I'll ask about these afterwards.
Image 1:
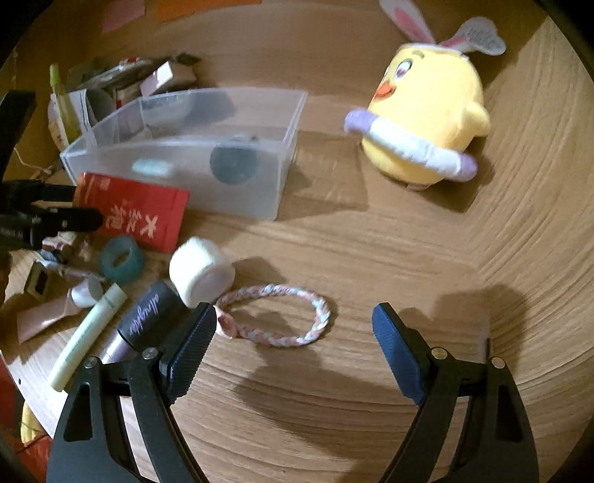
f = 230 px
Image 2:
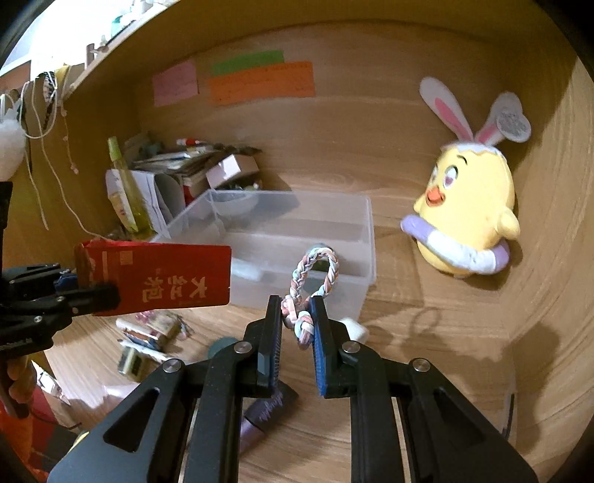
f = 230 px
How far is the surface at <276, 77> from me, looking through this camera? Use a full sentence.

The z-distance from the camera to the surface at <276, 77> is 31.1 cm.

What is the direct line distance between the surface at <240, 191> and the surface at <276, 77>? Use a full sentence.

Going straight from the surface at <240, 191> to the surface at <276, 77> covers 21.1 cm.

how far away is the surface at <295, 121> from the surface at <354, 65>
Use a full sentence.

The surface at <295, 121> lies at a distance from the surface at <354, 65> of about 14.4 cm.

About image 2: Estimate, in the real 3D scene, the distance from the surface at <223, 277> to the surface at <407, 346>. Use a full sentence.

The Euclidean distance from the surface at <223, 277> to the surface at <407, 346> measures 19.6 cm.

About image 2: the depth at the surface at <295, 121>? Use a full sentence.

The surface at <295, 121> lies at roughly 35.4 cm from the camera.

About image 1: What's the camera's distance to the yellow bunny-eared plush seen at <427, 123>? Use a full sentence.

Relative to the camera, the yellow bunny-eared plush seen at <427, 123> sits at a depth of 15.9 cm.

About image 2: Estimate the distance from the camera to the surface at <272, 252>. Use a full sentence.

From the lens, the surface at <272, 252> is about 34.2 cm away.

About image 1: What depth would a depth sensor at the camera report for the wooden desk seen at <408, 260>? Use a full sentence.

The scene depth at the wooden desk seen at <408, 260> is 17.8 cm.

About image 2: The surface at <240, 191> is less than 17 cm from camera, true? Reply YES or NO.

NO.

